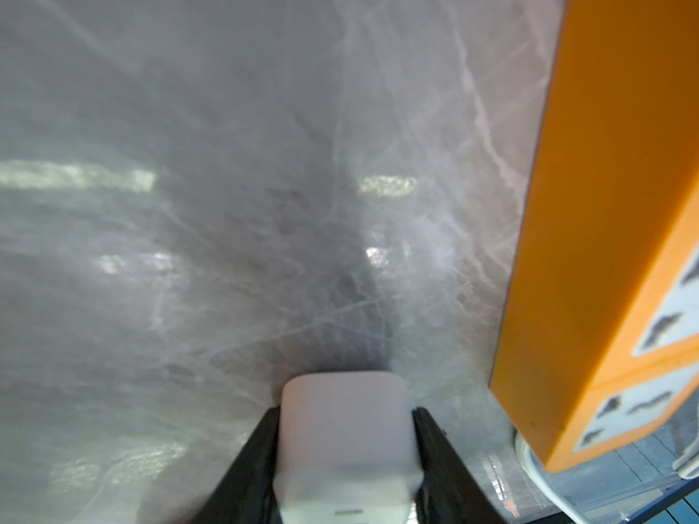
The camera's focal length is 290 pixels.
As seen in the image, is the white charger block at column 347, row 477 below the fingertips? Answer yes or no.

yes

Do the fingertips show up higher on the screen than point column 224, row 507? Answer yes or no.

yes

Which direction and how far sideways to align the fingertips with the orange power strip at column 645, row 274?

54mm right

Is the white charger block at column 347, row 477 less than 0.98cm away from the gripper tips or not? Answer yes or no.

no

